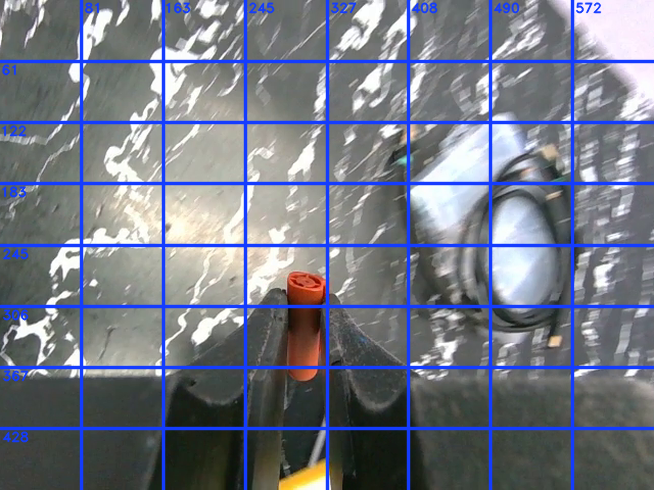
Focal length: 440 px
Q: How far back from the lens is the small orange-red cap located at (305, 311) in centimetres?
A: 14.4 centimetres.
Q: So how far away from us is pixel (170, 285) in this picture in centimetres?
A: 31.9 centimetres.
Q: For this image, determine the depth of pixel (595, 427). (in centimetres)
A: 3.2 centimetres.
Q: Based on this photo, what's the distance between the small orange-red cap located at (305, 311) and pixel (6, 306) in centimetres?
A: 22.9 centimetres.
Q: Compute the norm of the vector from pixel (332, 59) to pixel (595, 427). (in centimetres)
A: 40.3 centimetres.
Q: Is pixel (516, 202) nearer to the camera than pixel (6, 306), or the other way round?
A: Pixel (6, 306).
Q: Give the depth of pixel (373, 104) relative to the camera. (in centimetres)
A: 41.7 centimetres.
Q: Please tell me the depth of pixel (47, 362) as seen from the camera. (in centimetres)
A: 27.6 centimetres.
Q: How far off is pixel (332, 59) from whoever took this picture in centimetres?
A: 39.4 centimetres.
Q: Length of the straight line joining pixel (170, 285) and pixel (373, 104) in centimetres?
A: 24.6 centimetres.
